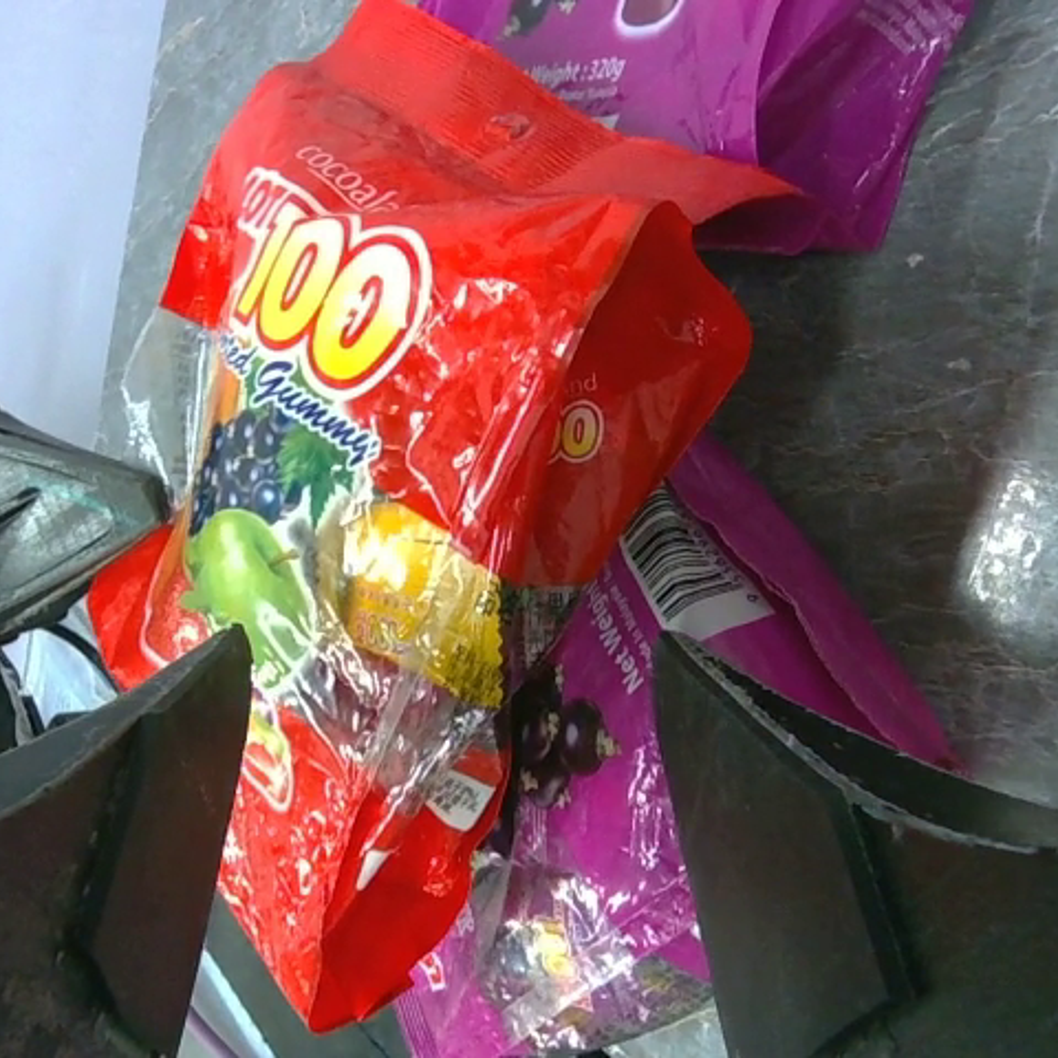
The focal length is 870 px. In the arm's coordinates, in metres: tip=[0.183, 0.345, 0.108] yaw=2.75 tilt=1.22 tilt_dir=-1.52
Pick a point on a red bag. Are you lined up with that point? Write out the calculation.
Red bag: at (463, 325)
Spot straight below the gripper: (452, 651)
Gap right in the picture ≈ 0.017 m
Gap up in the picture ≈ 0.051 m
Picture right, in the arm's axes = (cos(yaw), sin(yaw)) = (cos(2.75), sin(2.75)) = (-0.924, 0.382)
Picture up, in the arm's axes = (-sin(yaw), cos(yaw)) = (-0.382, -0.924)
Move = gap right × picture right + gap up × picture up = 0.017 × (-0.924, 0.382) + 0.051 × (-0.382, -0.924) = (-0.035, -0.041) m
Target = tip + move = (0.183, 0.345) + (-0.035, -0.041) = (0.148, 0.304) m
Distance to move = √((-0.035)² + (-0.041)²) = 0.054 m
Lined up (within 0.02 m)? 0.054 ≥ 0.02, so no
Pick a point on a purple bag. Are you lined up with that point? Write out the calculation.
Purple bag: at (812, 89)
Spot straight below the gripper: (452, 651)
Gap right in the picture ≈ 0.043 m
Gap up in the picture ≈ 0.111 m
Picture right, in the arm's axes = (cos(yaw), sin(yaw)) = (cos(2.75), sin(2.75)) = (-0.924, 0.382)
Picture up, in the arm's axes = (-sin(yaw), cos(yaw)) = (-0.382, -0.924)
Move = gap right × picture right + gap up × picture up = 0.043 × (-0.924, 0.382) + 0.111 × (-0.382, -0.924) = (-0.082, -0.086) m
Target = tip + move = (0.183, 0.345) + (-0.082, -0.086) = (0.101, 0.259) m
Distance to move = √((-0.082)² + (-0.086)²) = 0.119 m
Lined up (within 0.02 m)? 0.119 ≥ 0.02, so no
